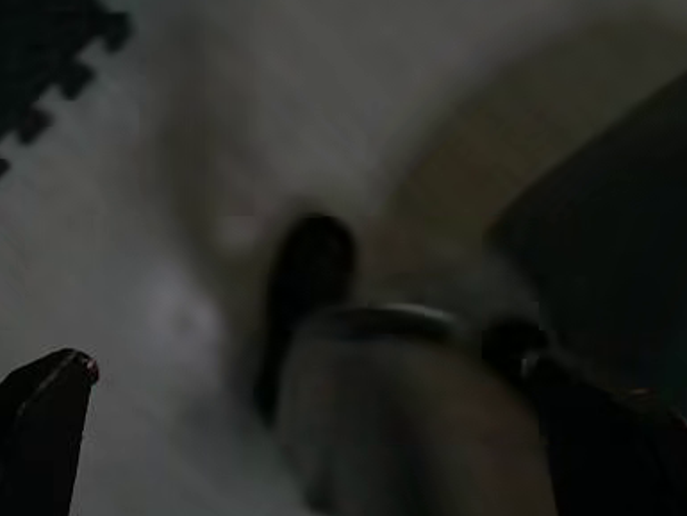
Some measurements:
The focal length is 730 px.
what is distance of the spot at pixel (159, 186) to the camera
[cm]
60.2 cm.

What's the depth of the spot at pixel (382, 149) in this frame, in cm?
Its depth is about 63.1 cm.

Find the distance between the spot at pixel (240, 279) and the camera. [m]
Around 0.614 m.

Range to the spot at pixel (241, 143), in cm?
Around 60.6 cm.

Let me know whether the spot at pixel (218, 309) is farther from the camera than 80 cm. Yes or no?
No.

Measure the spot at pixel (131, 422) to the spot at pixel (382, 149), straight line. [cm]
About 31.5 cm.

